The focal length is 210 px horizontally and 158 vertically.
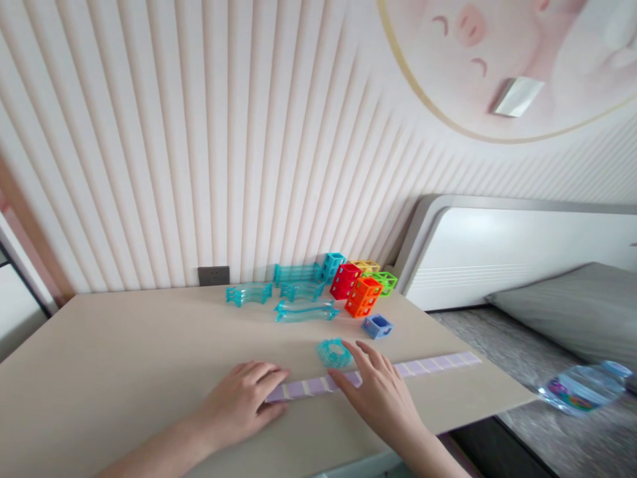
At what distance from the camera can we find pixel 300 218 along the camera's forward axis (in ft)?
1.884

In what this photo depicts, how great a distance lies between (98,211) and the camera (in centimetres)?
36.9

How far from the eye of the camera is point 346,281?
1.977 ft

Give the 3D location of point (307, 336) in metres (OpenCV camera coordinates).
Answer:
(-0.029, 0.300, 0.495)

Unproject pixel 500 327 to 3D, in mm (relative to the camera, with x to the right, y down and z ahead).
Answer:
(700, 458, 982)

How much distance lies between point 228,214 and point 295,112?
331 millimetres

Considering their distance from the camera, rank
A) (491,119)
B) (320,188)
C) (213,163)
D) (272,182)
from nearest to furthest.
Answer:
(213,163)
(272,182)
(320,188)
(491,119)

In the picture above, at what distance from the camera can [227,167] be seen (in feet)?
1.378

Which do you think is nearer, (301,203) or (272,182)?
(272,182)

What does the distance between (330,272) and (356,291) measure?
0.450 ft

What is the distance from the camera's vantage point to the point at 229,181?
441 millimetres

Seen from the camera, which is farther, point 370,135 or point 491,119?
point 491,119

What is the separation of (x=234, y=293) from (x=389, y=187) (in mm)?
579

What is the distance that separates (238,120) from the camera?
0.374 m

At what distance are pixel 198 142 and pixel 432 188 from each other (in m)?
0.653

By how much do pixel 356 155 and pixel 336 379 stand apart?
23.89 inches

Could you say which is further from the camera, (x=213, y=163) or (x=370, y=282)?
(x=370, y=282)

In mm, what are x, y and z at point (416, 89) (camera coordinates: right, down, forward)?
(207, -429, 475)

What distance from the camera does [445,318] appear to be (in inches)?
37.11

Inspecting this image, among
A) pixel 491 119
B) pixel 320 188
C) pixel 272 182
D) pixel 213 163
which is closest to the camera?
pixel 213 163

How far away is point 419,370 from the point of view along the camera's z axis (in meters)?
0.464

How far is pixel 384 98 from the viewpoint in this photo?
1.516 feet

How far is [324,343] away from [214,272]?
37.7 cm
